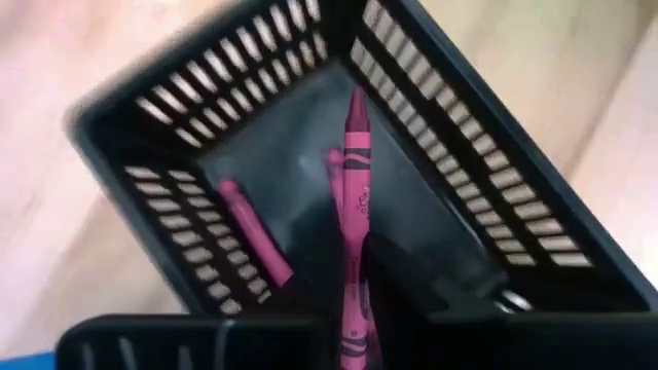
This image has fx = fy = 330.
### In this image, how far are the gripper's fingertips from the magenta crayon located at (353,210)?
13 mm.

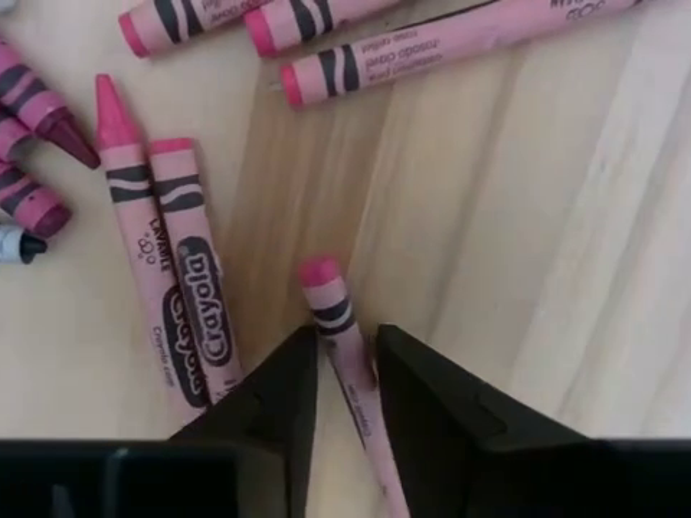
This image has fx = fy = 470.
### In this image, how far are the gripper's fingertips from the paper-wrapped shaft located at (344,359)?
6 mm.

